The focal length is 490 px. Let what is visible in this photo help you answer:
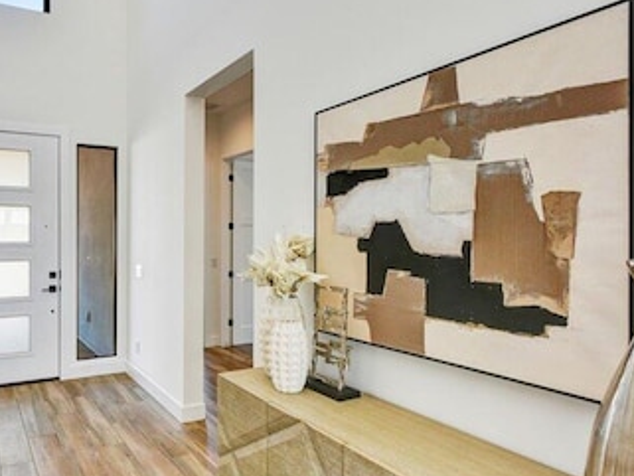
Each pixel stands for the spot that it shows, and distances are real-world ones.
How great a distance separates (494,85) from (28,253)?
13.7ft

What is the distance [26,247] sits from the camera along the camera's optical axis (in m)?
4.16

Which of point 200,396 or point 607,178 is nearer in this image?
point 607,178

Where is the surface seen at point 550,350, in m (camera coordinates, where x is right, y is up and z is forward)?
(0.57, -0.29, 1.38)

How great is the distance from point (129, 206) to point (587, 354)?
4.19 meters

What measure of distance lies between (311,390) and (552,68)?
135 cm

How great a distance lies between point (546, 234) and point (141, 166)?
12.2ft

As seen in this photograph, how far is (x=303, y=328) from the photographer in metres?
1.97

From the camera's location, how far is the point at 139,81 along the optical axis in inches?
172

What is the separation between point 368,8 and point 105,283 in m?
3.84

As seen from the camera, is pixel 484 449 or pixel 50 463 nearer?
pixel 484 449

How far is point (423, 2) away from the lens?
1741mm

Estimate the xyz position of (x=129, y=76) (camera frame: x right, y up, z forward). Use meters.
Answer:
(-1.90, 1.62, 4.66)

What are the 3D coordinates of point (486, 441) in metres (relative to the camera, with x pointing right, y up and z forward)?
(0.47, -0.60, 1.55)

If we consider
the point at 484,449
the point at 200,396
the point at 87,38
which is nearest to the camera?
the point at 484,449

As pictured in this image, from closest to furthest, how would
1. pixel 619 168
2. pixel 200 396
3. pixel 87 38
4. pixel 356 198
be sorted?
pixel 619 168 → pixel 356 198 → pixel 200 396 → pixel 87 38

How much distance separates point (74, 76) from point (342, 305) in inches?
153

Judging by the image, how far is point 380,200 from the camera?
183 cm

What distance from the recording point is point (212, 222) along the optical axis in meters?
5.94

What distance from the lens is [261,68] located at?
259 cm

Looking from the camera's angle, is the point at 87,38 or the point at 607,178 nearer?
the point at 607,178

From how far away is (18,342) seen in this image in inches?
163

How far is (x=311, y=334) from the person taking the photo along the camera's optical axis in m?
2.22
